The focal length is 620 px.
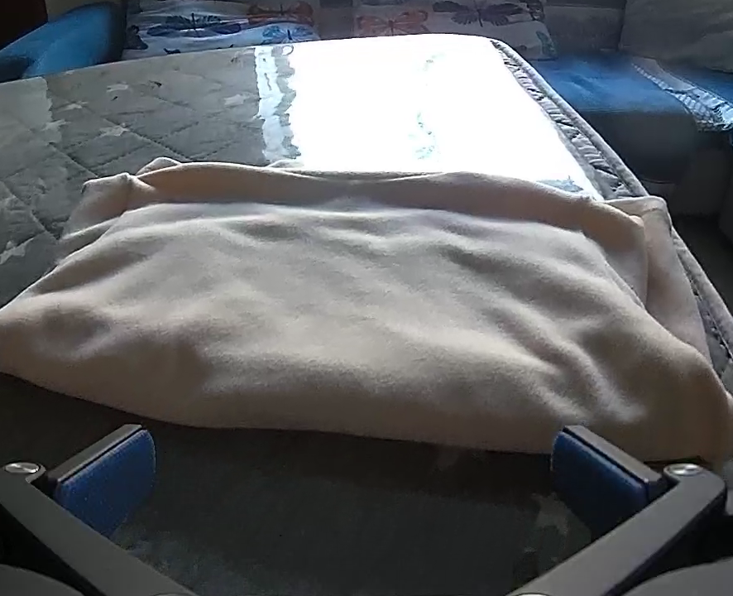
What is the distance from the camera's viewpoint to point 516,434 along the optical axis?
0.17 metres

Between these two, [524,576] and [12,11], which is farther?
[12,11]

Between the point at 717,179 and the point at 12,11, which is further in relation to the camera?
the point at 12,11

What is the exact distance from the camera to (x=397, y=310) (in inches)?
8.47

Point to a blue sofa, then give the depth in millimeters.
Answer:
(683,107), 1390 millimeters

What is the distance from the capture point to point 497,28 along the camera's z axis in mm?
1744

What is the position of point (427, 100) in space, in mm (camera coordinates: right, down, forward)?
(47, -152, 456)

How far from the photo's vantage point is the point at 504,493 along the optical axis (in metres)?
0.18

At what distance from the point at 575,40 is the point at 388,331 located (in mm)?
1962

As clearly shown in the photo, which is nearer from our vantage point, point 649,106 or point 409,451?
point 409,451

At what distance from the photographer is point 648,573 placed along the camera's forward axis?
6.4 centimetres

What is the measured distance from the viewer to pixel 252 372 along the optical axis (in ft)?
0.62

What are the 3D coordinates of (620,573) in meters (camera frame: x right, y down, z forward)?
(0.030, 0.032, 0.062)

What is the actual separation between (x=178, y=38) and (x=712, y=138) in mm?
1494

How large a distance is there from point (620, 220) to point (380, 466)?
151 millimetres

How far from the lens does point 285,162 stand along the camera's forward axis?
1.226ft

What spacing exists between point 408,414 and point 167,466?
0.08 m

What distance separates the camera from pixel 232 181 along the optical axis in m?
0.29
